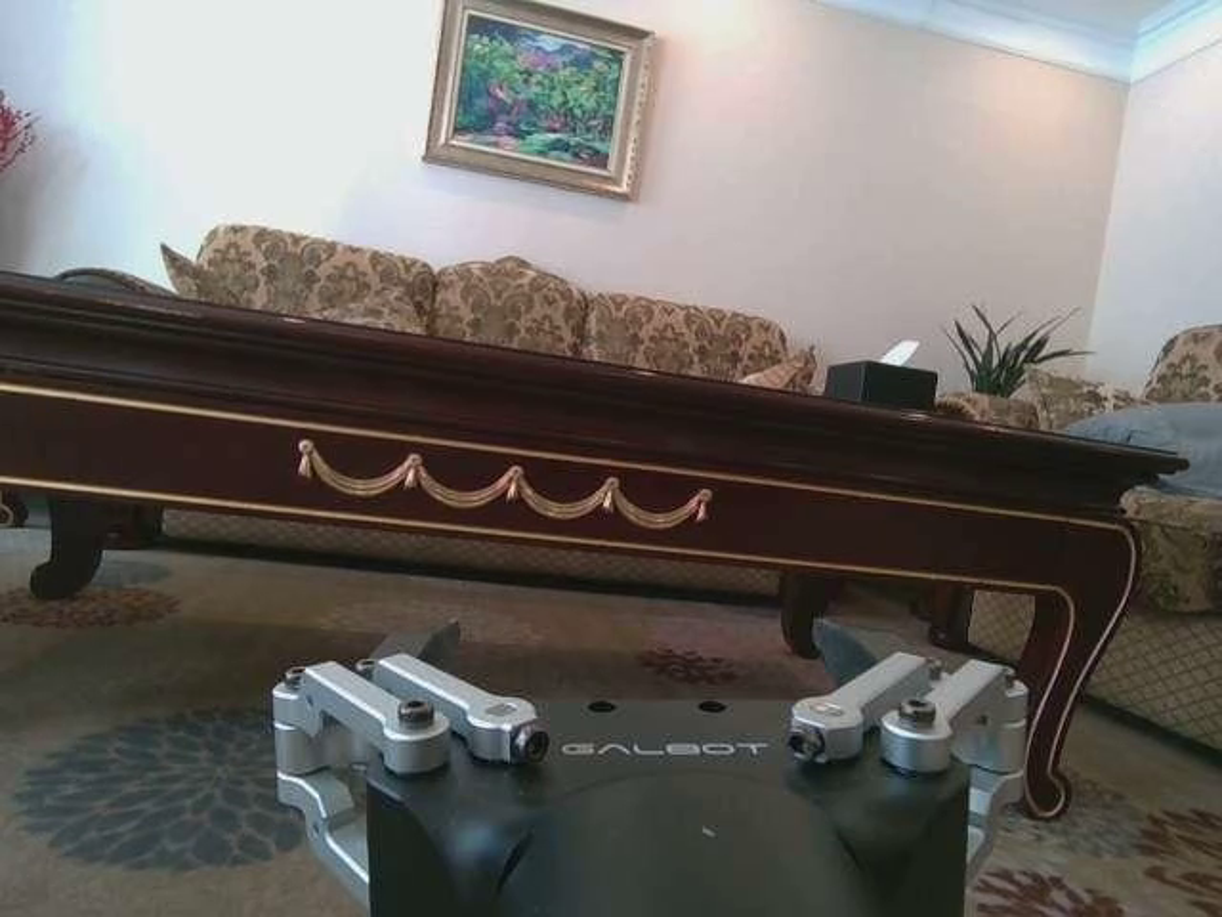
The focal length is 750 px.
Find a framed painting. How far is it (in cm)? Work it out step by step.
Pixel: (541, 90)
Edge pixels: (436, 81), (645, 109)
Size in the image = √((645 − 436)² + (109 − 81)²) = 211 px
Actual size ≈ 78.9 cm
Distance from the camera = focal length × actual size / size in the image = 750 × 78.9 / 211 = 280.5 cm
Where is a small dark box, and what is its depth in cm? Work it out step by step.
Pixel: (871, 383)
Edge pixels: (826, 376), (934, 392)
Size in the image = √((934 − 826)² + (392 − 376)²) = 109 px
Actual size ≈ 17.1 cm
Distance from the camera = focal length × actual size / size in the image = 750 × 17.1 / 109 = 117.7 cm
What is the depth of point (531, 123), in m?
2.819
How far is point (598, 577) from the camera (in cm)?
204.6
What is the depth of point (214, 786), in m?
0.806
